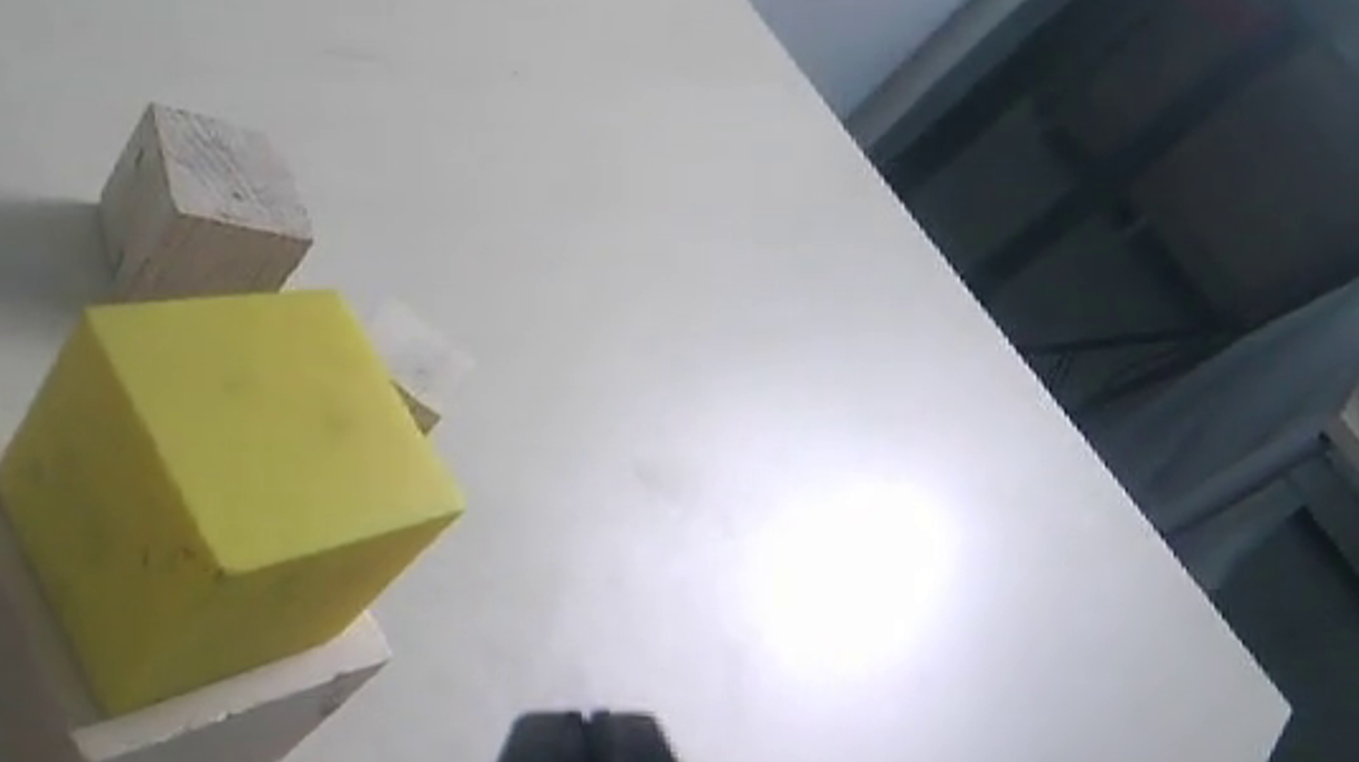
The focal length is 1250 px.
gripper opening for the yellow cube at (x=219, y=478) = 8.3cm
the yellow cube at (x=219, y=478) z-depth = 23.1cm
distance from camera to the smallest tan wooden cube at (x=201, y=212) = 40.1cm
